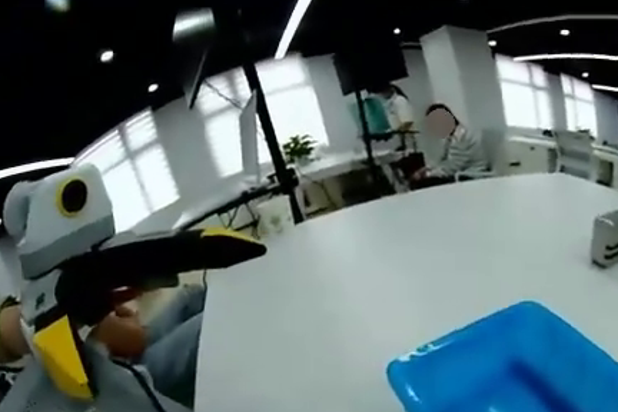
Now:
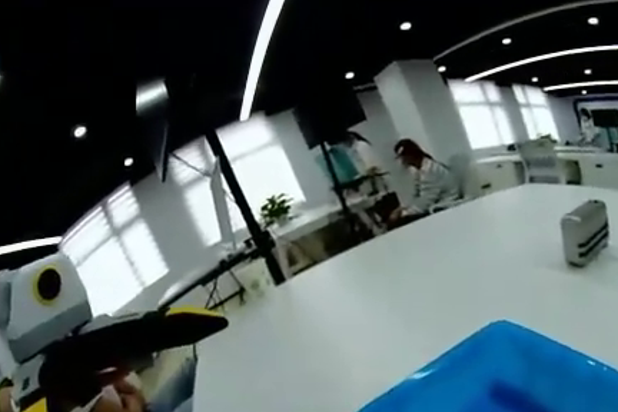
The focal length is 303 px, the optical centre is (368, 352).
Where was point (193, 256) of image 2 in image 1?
[208, 186]
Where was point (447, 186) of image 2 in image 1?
[475, 156]
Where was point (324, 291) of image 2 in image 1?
[346, 237]
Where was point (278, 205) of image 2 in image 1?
[301, 145]
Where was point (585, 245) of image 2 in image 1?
[612, 249]
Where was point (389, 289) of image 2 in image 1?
[415, 248]
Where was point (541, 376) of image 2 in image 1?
[560, 363]
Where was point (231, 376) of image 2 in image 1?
[243, 310]
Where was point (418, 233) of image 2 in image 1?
[447, 199]
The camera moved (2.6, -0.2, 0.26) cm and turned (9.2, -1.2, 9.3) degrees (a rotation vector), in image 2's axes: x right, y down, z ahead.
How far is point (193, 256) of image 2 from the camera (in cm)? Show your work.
Same point in image 1: (208, 186)
Lens distortion: too large to triangulate
Depth by eye ≈ 352.8 cm
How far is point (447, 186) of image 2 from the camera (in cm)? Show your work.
Same point in image 1: (475, 156)
Lens distortion: too large to triangulate
Depth by eye ≈ 183.9 cm
